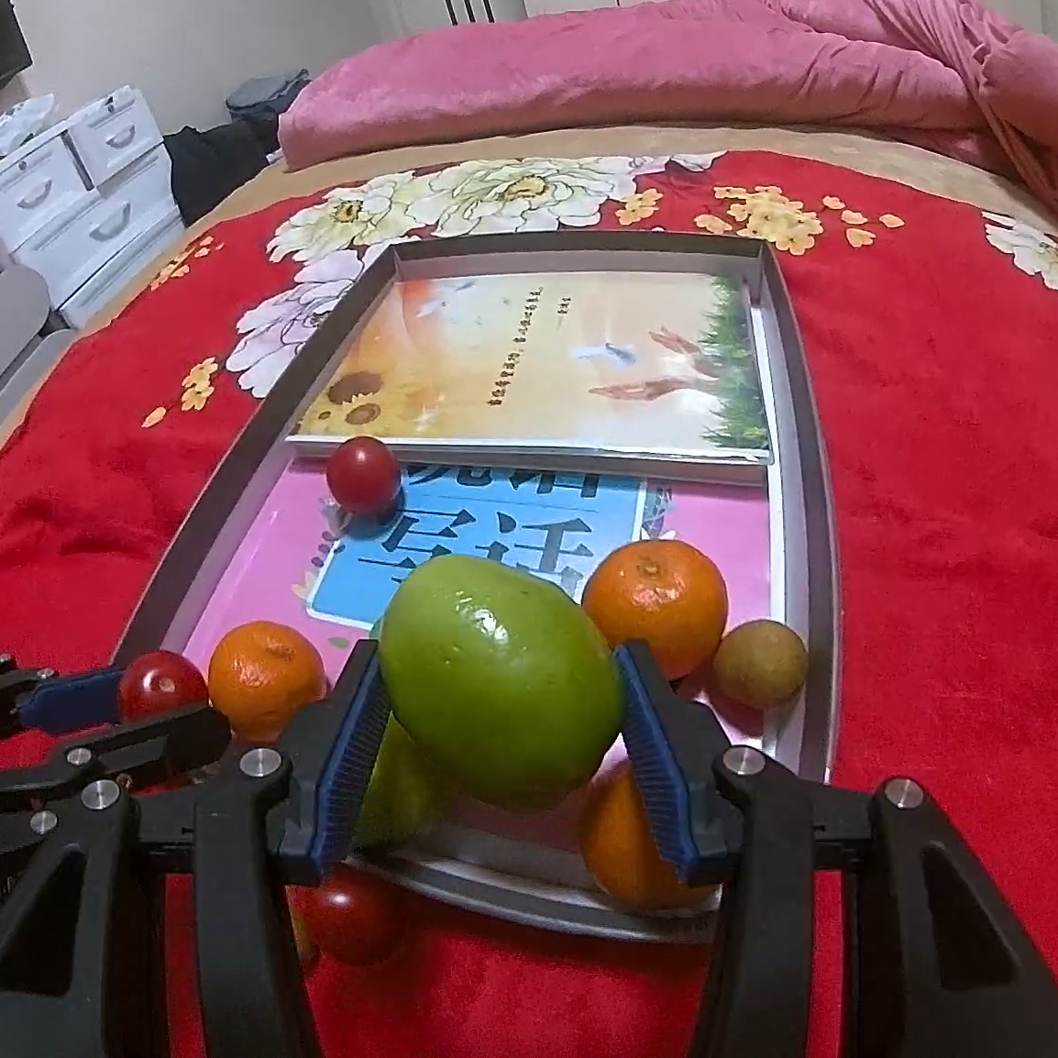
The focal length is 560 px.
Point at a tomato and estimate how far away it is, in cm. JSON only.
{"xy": [360, 468], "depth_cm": 20.7}
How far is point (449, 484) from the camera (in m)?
0.223
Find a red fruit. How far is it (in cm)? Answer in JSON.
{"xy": [156, 683], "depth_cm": 13.6}
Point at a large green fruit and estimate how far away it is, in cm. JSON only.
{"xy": [498, 675], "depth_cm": 9.2}
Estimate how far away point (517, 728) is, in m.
0.090
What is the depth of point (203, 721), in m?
0.134
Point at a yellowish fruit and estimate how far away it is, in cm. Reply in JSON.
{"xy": [763, 658], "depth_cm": 13.5}
